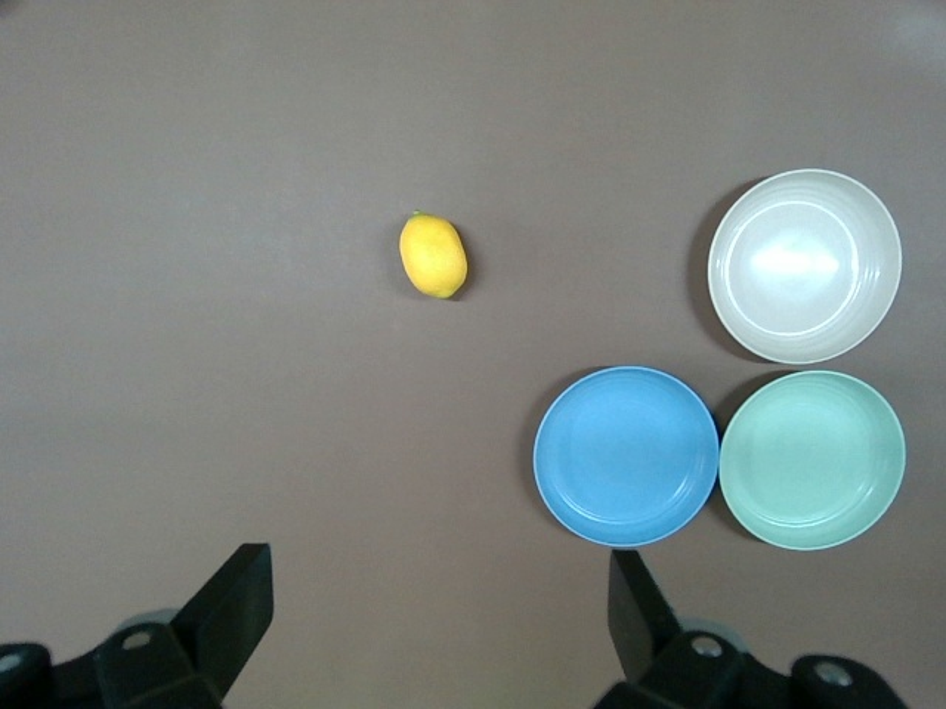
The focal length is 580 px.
### Does the blue plate at (625, 461) lie within pixel columns width / 2 to width?
yes

### What sign is the blue plate at (625, 461)'s horizontal offset from centre if rightward counts as positive, negative or positive?
positive

